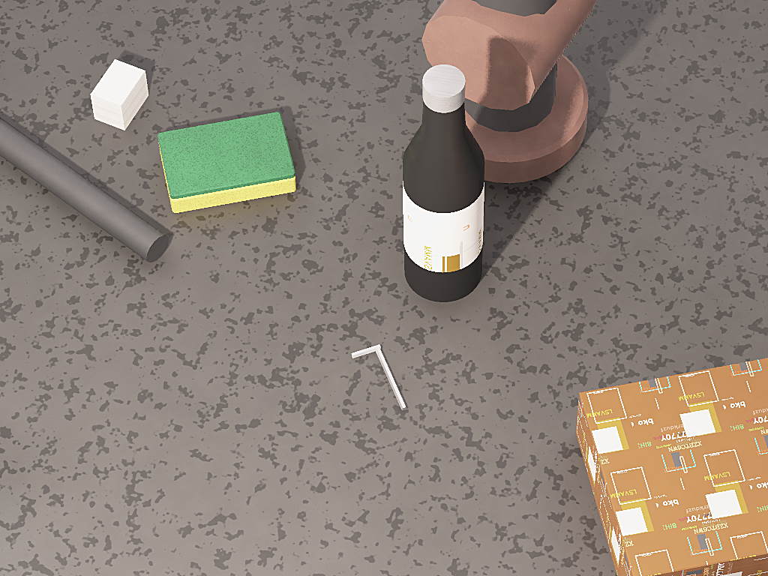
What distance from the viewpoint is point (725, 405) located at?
6.343 ft

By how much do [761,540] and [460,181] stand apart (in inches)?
13.16

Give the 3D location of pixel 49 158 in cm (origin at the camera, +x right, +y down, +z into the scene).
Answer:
(-26.2, -10.2, 211.2)

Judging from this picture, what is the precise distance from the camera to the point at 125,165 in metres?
2.138

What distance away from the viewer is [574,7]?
6.659ft

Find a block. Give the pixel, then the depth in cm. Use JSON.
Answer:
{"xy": [119, 94], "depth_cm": 213.8}

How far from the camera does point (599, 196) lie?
6.934ft

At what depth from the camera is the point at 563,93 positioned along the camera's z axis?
2.128 metres

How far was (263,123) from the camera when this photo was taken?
2128 mm

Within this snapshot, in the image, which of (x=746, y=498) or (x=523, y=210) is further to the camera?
(x=523, y=210)

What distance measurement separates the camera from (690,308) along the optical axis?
205.1 cm

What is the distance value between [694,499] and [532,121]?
366 mm

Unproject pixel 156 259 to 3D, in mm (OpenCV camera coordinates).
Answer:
(-176, -22, 2083)

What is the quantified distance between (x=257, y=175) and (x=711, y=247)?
357 mm

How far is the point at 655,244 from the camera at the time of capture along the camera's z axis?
82.11 inches

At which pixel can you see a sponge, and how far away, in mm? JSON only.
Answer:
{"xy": [226, 162], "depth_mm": 2107}

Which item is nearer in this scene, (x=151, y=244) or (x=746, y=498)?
(x=746, y=498)

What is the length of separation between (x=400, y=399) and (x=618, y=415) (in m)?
0.173

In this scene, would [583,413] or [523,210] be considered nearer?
[583,413]
